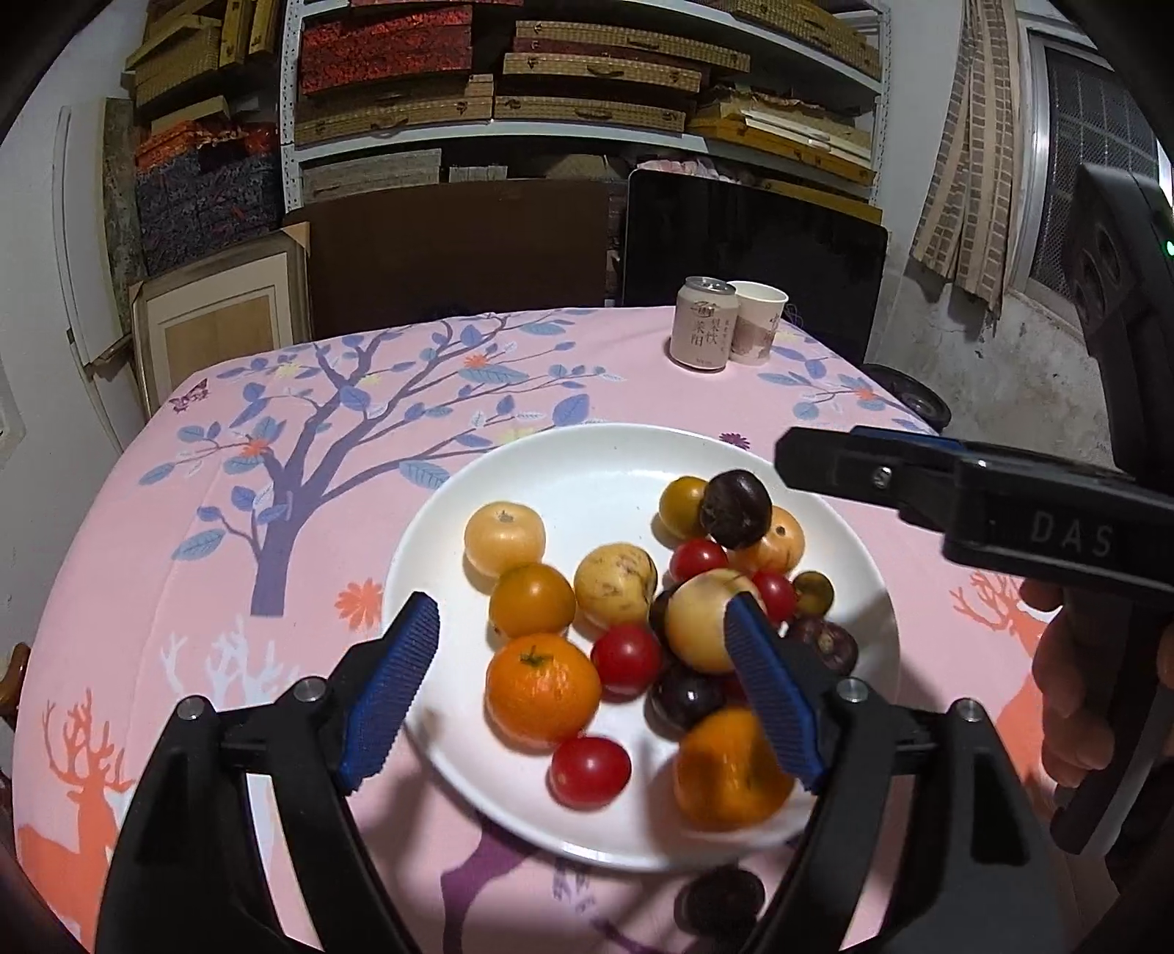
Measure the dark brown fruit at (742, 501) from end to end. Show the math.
Physical size ≈ 3.8 cm
Edges: (709, 535), (762, 482)
Apparent size = √((762 − 709)² + (535 − 482)²) = 75 px
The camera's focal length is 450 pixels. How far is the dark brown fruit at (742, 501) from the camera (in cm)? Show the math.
Distance from the camera = focal length × physical size / apparent size = 450 × 3.8 / 75 = 22.8 cm
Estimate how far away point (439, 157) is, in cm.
94.1
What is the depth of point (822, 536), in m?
0.248
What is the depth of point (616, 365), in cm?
45.3
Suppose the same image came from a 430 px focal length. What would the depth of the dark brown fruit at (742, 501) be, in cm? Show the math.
Distance from the camera = focal length × physical size / apparent size = 430 × 3.8 / 75 = 21.8 cm
